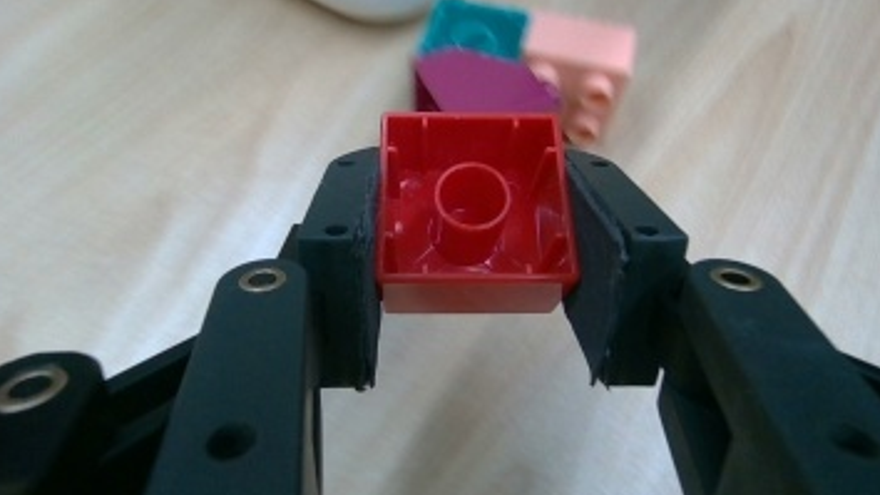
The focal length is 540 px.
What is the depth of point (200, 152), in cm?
17.4
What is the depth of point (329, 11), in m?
0.210
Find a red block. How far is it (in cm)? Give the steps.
Position in the image: (476, 254)
Opposite edges: (478, 115), (478, 312)
Span in the image = 312 - 115 = 197 px
Real span: about 3.9 cm
Distance from the camera = focal length * real span / span in the image = 540 * 3.9 / 197 = 10.7 cm
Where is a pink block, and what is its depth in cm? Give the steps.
Position in the image: (580, 50)
Opposite edges: (534, 72), (622, 89)
Span in the image = sqrt((622 - 534)^2 + (89 - 72)^2) = 90 px
Real span: about 2.6 cm
Distance from the camera = focal length * real span / span in the image = 540 * 2.6 / 90 = 15.6 cm
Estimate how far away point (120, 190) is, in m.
0.166
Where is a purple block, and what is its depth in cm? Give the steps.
Position in the image: (468, 83)
Opposite edges: (416, 80), (540, 80)
Span in the image = 540 - 416 = 124 px
Real span: about 3.4 cm
Distance from the camera = focal length * real span / span in the image = 540 * 3.4 / 124 = 14.8 cm
